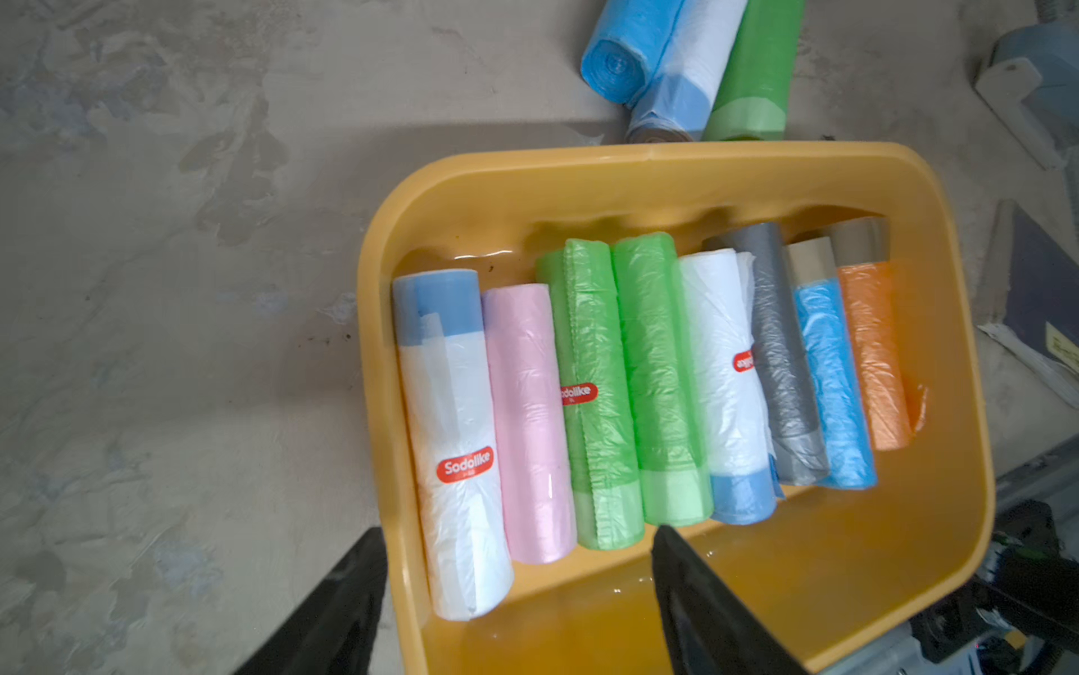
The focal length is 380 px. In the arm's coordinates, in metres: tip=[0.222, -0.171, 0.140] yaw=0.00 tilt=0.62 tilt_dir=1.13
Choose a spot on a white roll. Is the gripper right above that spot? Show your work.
White roll: at (456, 444)
Where the gripper would land: (471, 462)
Offset right in the picture ≈ -0.007 m
Offset up in the picture ≈ 0.008 m
Picture right, in the arm's axes = (cos(yaw), sin(yaw)) = (cos(0.00), sin(0.00)) = (1.000, 0.000)
Picture up, in the arm's axes = (-sin(yaw), cos(yaw)) = (0.000, 1.000)
Move = offset right × picture right + offset up × picture up = -0.007 × (1.000, 0.000) + 0.008 × (0.000, 1.000) = (-0.007, 0.008) m
Target = tip + move = (0.222, -0.171) + (-0.007, 0.008) = (0.215, -0.163) m
Distance to move = √((-0.007)² + 0.008²) = 0.011 m
Lined up (within 0.02 m)? 0.011 < 0.02, so yes
